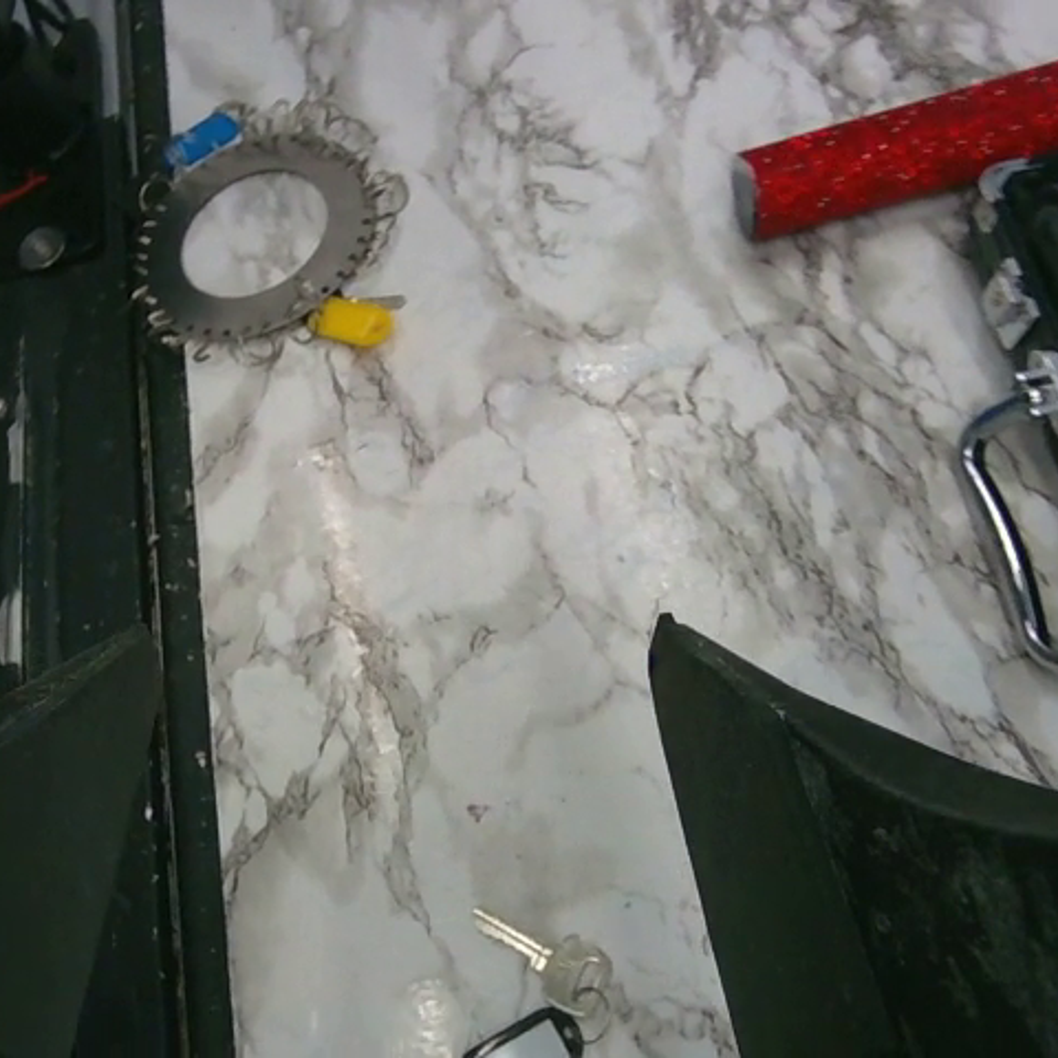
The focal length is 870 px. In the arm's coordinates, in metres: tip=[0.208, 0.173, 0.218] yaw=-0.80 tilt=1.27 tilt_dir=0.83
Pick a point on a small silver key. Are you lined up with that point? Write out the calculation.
Small silver key: pixel (574, 968)
Going straight down, the gripper lands at: (526, 785)
Gap right in the picture ≈ 0.014 m
Gap up in the picture ≈ -0.065 m
Picture right, in the arm's axes = (cos(yaw), sin(yaw)) = (cos(-0.80), sin(-0.80)) = (0.697, -0.717)
Picture up, in the arm's axes = (-sin(yaw), cos(yaw)) = (0.717, 0.697)
Move = gap right × picture right + gap up × picture up = 0.014 × (0.697, -0.717) + (-0.065) × (0.717, 0.697) = (-0.037, -0.055) m
New position = tip + move = (0.208, 0.173) + (-0.037, -0.055) = (0.171, 0.118) m
Length of the move = √((-0.037)² + (-0.055)²) = 0.066 m
Lined up (within 0.02 m)? 0.066 ≥ 0.02, so no
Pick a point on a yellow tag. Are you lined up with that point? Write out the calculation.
Yellow tag: pixel (364, 325)
Going straight down, the gripper lands at: (526, 785)
Gap right in the picture ≈ -0.066 m
Gap up in the picture ≈ 0.215 m
Picture right, in the arm's axes = (cos(yaw), sin(yaw)) = (cos(-0.80), sin(-0.80)) = (0.697, -0.717)
Picture up, in the arm's axes = (-sin(yaw), cos(yaw)) = (0.717, 0.697)
Move = gap right × picture right + gap up × picture up = -0.066 × (0.697, -0.717) + 0.215 × (0.717, 0.697) = (0.108, 0.197) m
New position = tip + move = (0.208, 0.173) + (0.108, 0.197) = (0.316, 0.370) m
Length of the move = √(0.108² + 0.197²) = 0.225 m
Lined up (within 0.02 m)? 0.225 ≥ 0.02, so no
